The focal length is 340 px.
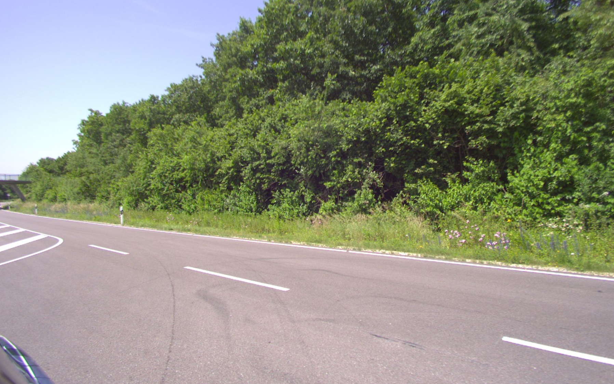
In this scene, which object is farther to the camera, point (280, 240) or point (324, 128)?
point (324, 128)

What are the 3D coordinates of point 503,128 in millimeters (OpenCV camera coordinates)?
(6289, -2001, 11189)

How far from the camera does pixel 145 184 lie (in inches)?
1114

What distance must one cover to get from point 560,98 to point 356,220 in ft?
23.7

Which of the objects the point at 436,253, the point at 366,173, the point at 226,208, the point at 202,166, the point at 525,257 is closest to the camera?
the point at 525,257

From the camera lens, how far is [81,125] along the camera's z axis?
64753mm

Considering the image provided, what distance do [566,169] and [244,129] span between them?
1753 cm

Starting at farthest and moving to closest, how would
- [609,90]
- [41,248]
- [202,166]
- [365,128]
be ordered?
1. [202,166]
2. [365,128]
3. [41,248]
4. [609,90]

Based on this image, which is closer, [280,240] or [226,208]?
[280,240]

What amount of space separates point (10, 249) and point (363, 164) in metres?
13.1

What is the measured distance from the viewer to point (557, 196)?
411 inches

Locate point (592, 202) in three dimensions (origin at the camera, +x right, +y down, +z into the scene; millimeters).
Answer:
(7949, 292, 9788)

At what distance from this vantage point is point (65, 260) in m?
8.35

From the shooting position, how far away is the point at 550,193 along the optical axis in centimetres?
1056

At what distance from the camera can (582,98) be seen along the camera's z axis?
31.6 ft

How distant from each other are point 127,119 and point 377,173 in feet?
189

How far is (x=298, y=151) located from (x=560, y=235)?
432 inches

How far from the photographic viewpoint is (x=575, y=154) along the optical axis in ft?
33.7

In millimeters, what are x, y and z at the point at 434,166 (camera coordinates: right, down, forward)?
(4912, -954, 13376)

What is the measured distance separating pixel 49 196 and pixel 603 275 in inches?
2555

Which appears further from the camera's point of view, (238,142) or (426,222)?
(238,142)

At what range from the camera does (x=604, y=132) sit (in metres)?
9.70

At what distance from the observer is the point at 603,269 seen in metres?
6.99
